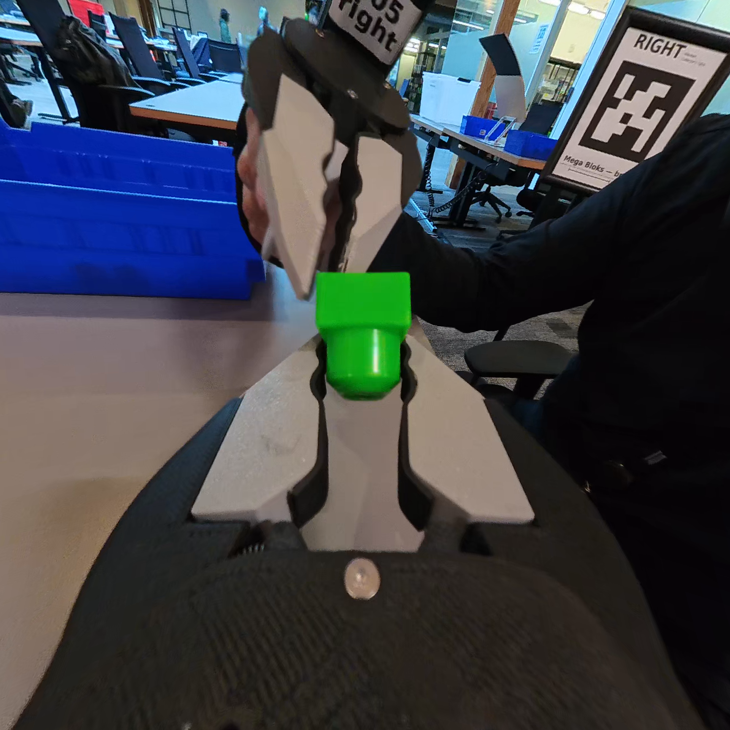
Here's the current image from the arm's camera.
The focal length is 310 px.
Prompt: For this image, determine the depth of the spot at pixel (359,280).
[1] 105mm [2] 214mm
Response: [1] 105mm

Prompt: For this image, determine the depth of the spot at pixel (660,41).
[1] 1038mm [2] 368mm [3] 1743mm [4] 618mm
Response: [4] 618mm

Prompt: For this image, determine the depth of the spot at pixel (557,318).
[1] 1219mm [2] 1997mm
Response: [2] 1997mm

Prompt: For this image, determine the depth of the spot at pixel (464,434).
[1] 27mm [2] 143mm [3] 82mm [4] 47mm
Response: [3] 82mm

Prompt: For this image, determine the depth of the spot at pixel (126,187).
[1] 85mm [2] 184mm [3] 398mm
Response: [3] 398mm

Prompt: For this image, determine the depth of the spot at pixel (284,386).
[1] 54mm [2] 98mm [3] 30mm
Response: [2] 98mm

